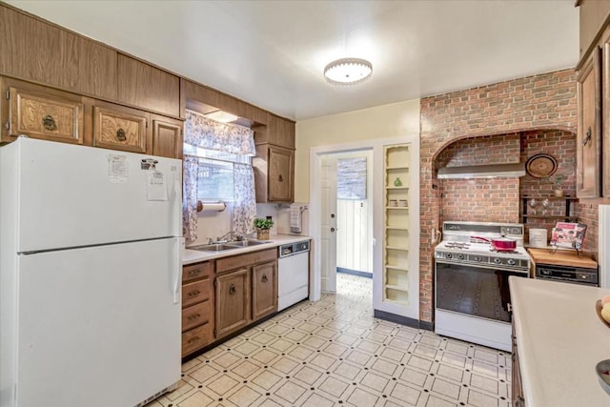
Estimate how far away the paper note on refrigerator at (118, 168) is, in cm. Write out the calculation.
Edges: (117, 154), (117, 182)
True size ≈ 17.2 cm
Apparent size = 182 - 154 = 28 px
Focal length ≈ 280 px
Depth = focal length × true size / apparent size = 280 × 17.2 / 28 = 172.0 cm
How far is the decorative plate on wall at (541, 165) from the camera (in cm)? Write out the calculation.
Edges: (524, 165), (557, 165)
True size ≈ 36.8 cm
Apparent size = 557 - 524 = 33 px
Depth = focal length × true size / apparent size = 280 × 36.8 / 33 = 312.2 cm
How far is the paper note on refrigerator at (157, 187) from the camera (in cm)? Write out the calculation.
Edges: (157, 170), (157, 201)
True size ≈ 21.1 cm
Apparent size = 201 - 170 = 31 px
Depth = focal length × true size / apparent size = 280 × 21.1 / 31 = 190.6 cm
